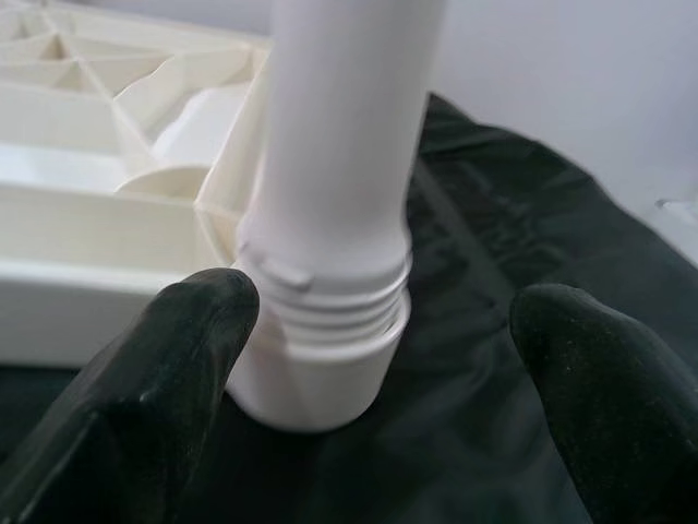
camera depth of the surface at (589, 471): 7.2 cm
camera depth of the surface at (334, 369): 11.5 cm
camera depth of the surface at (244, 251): 10.8 cm
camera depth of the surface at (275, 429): 13.1 cm
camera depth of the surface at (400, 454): 13.6 cm
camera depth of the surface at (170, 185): 17.2 cm
